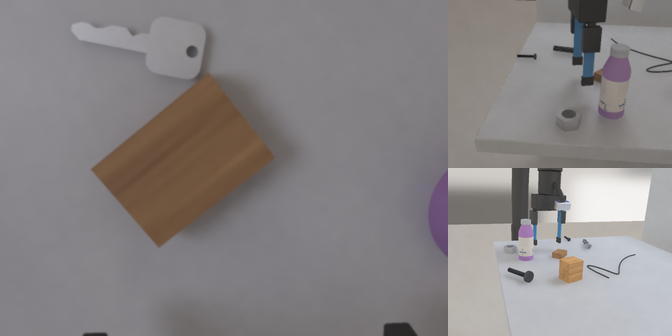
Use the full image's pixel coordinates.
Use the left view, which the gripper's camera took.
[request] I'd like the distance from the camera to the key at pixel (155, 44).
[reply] Around 0.149m.
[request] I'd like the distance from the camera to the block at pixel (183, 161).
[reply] Around 0.142m.
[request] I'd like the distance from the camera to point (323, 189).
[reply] Around 0.162m.
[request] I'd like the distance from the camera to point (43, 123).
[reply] Around 0.158m.
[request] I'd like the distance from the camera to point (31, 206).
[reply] Around 0.163m.
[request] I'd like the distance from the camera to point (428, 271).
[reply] Around 0.168m.
